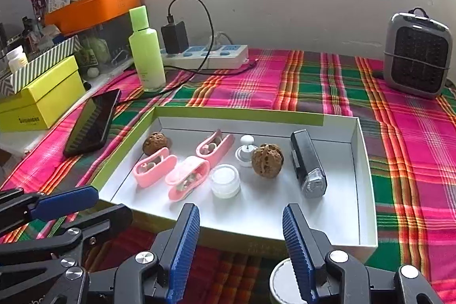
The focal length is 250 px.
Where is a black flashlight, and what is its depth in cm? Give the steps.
Position in the image: (307, 163)
Opposite edges: (294, 169), (319, 160)
Size in pixels = √((319 - 294)² + (169 - 160)²) = 27 px
Real size ≈ 2.3 cm
Distance = focal length · real size / size in pixels = 250 · 2.3 / 27 = 21.3 cm
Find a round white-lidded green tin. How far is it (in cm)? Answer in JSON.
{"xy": [286, 288], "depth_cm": 12.4}
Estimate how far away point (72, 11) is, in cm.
42.8
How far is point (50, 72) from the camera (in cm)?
35.9
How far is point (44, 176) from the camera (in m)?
0.269
